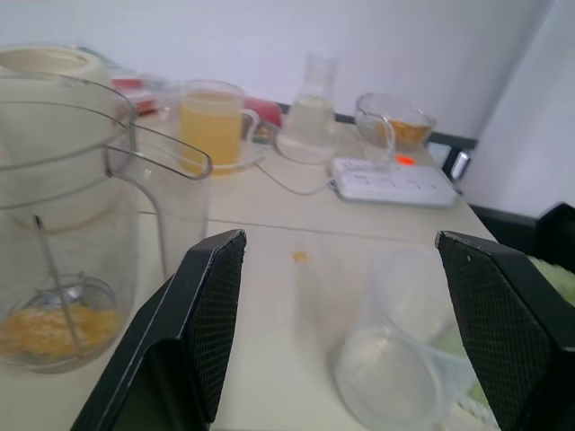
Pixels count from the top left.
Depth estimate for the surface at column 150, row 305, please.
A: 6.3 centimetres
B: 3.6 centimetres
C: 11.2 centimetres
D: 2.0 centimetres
A
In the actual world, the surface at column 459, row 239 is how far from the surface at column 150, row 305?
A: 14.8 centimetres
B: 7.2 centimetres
B
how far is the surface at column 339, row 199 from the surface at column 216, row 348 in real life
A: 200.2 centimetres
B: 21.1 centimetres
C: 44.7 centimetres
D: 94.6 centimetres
C
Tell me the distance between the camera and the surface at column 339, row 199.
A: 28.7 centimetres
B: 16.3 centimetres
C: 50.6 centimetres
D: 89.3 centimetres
C
